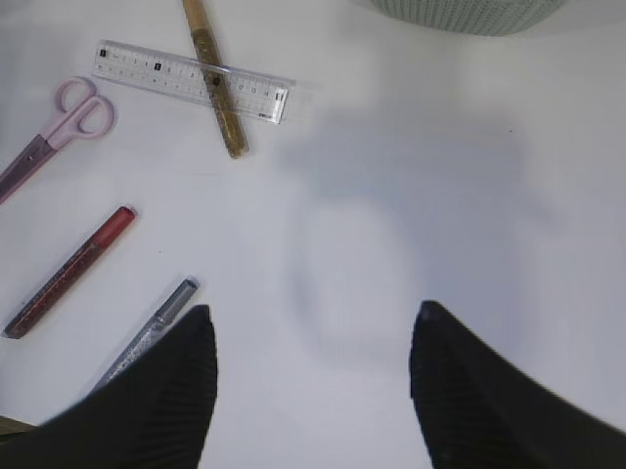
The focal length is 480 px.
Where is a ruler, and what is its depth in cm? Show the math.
Pixel: (259, 95)
Opposite edges: (188, 100), (196, 61)
Span in pixels = √((196 - 188)² + (100 - 61)²) = 40 px
True span ≈ 2.9 cm
Depth = focal length · true span / span in pixels = 480 · 2.9 / 40 = 34.8 cm
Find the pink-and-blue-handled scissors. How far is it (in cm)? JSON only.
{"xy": [66, 126], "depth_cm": 36.8}
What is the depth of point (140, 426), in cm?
7.2
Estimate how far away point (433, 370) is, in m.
0.101
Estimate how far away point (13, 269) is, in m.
0.374
